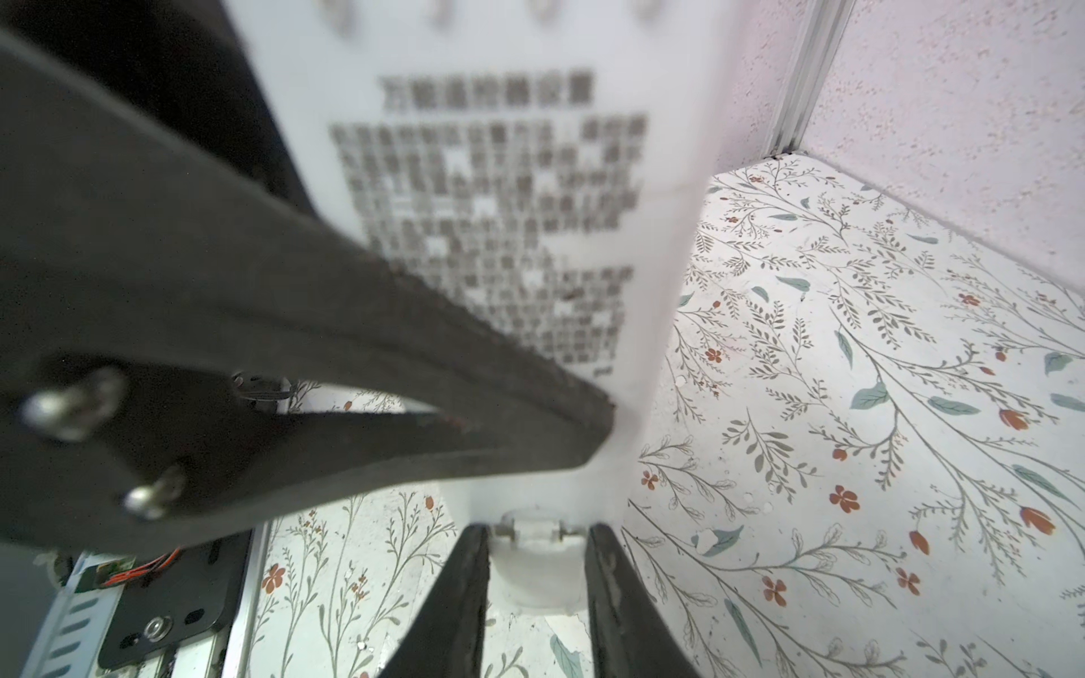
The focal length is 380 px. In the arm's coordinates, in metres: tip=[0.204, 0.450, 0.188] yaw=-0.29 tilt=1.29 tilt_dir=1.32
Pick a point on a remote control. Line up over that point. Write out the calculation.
Remote control: pixel (487, 205)
Where the gripper would land: (534, 545)
Gap right in the image: about 0.004 m
Gap up in the image: about 0.005 m
Image right, in the arm's axes = (cos(yaw), sin(yaw)) = (cos(-0.29), sin(-0.29)) = (0.958, -0.286)
Image up, in the arm's axes = (-sin(yaw), cos(yaw)) = (0.286, 0.958)
Move = gap right * image right + gap up * image up = 0.004 * (0.958, -0.286) + 0.005 * (0.286, 0.958) = (0.005, 0.004) m
Target = tip + move = (0.204, 0.450) + (0.005, 0.004) = (0.209, 0.454) m
Distance to move = sqrt(0.005^2 + 0.004^2) = 0.006 m
Already lined up (within 0.02 m)? 0.006 < 0.02, so yes
